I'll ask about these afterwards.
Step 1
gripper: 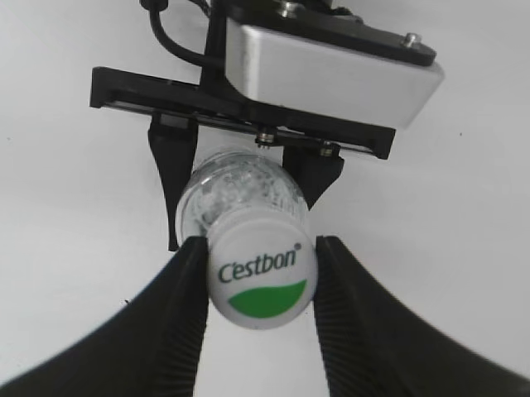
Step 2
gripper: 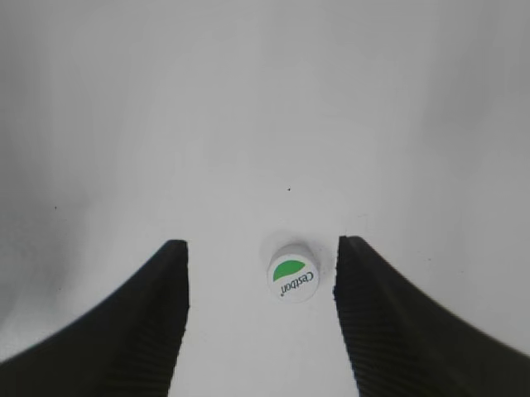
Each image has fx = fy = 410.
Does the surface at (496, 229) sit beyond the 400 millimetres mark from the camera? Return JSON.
{"result": false}
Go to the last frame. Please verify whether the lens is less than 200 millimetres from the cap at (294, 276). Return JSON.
{"result": false}
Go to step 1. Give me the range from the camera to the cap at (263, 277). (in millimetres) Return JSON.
{"result_mm": 107}
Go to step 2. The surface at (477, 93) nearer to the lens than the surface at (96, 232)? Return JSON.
{"result": true}
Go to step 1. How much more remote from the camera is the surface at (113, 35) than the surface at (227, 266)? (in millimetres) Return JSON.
{"result_mm": 164}
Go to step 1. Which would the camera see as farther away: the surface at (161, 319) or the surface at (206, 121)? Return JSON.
{"result": "surface at (206, 121)"}
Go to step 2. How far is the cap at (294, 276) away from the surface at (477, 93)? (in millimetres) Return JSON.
{"result_mm": 143}
